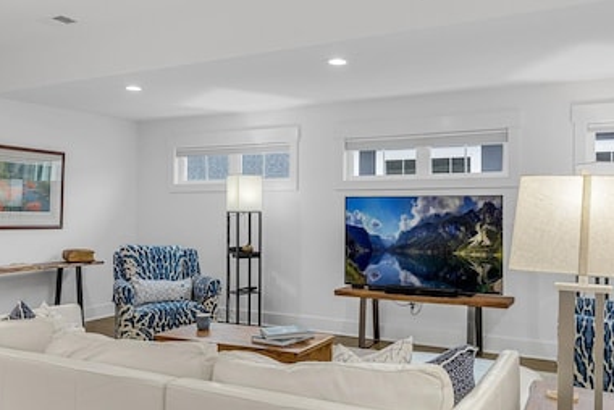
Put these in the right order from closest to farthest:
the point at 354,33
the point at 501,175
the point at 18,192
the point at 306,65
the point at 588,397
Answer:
the point at 588,397, the point at 354,33, the point at 306,65, the point at 501,175, the point at 18,192

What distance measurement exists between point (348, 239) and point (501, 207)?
1.43 meters

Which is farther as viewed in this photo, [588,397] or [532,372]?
[532,372]

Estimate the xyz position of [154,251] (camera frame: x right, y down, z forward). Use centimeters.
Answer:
(-151, 46, 577)

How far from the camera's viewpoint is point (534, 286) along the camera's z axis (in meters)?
4.69

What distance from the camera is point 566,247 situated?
1452 millimetres

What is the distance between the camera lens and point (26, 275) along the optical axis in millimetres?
5924

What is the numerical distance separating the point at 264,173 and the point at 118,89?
5.79 feet

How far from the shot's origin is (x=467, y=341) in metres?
4.90

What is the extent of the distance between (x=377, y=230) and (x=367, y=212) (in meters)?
0.19

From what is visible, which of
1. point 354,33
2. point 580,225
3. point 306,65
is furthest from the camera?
point 306,65

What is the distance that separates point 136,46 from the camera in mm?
4476

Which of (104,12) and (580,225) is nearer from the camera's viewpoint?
(580,225)

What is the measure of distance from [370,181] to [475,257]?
133 centimetres

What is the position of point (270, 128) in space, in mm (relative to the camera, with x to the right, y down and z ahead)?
(-377, -816, 6116)

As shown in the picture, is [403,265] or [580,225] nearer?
[580,225]

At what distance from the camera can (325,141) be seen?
5.76 meters

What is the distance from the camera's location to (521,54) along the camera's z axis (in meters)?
3.78

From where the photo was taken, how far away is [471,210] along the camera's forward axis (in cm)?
475

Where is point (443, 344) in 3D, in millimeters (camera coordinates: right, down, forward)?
(1252, 1277, 5098)

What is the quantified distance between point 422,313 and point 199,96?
9.53 feet

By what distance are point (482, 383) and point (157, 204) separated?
222 inches

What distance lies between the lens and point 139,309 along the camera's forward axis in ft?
16.2
